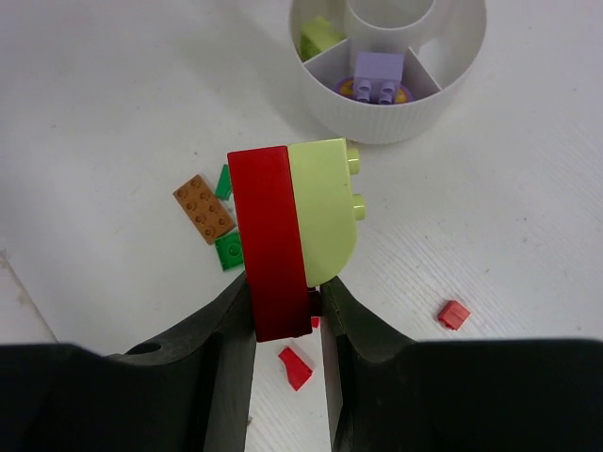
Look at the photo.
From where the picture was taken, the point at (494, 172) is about 0.343 metres away.
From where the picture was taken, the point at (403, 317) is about 0.327 metres away.
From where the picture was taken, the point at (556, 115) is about 0.348 metres away.
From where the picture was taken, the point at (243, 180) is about 0.118 metres away.
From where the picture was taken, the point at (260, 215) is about 0.120 metres away.
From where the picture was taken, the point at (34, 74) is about 0.409 metres away.
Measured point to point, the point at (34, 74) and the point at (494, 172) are 0.495 metres apart.
